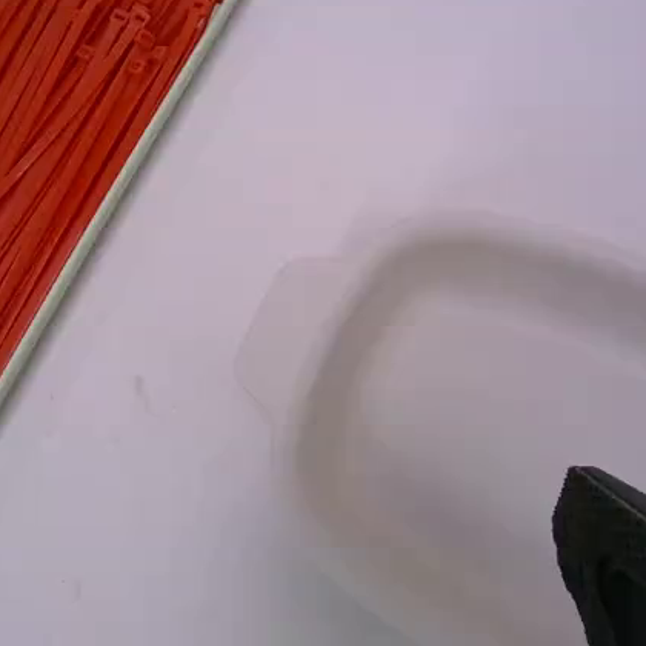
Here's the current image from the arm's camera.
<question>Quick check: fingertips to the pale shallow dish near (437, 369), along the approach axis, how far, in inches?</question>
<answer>5.4 inches</answer>
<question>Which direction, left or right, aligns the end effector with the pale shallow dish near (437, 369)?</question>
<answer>right</answer>
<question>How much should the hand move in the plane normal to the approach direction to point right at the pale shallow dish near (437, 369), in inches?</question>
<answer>2.7 inches right, 2.6 inches down</answer>
